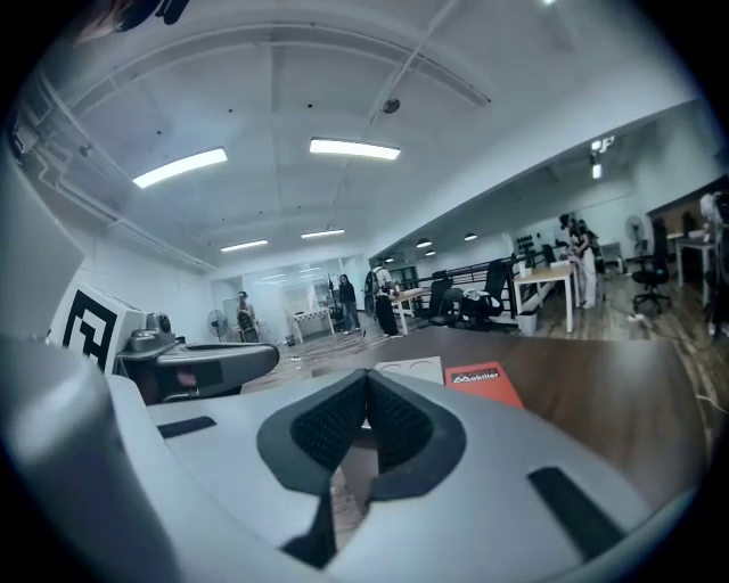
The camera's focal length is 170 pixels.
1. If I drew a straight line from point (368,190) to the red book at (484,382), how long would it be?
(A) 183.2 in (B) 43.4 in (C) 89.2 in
A
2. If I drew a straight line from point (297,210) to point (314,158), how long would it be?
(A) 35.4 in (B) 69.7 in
B
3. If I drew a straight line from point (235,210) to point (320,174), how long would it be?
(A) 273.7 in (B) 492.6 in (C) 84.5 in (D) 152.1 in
C
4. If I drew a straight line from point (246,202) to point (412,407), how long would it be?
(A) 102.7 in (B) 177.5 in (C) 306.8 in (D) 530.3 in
B
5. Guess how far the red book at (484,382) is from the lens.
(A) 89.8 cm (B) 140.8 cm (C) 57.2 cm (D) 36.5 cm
D
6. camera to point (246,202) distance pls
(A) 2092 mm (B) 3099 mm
B
